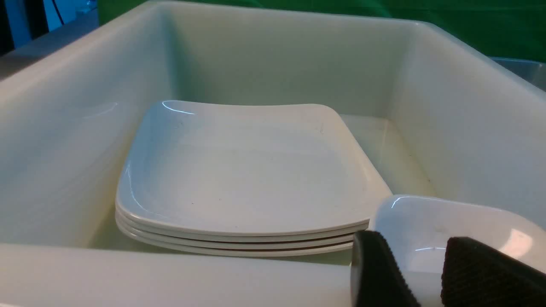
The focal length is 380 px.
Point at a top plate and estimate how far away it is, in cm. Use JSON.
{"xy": [239, 169], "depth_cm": 38.1}
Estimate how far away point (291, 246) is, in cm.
29.5
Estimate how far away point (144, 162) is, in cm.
36.3
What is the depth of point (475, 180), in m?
0.363
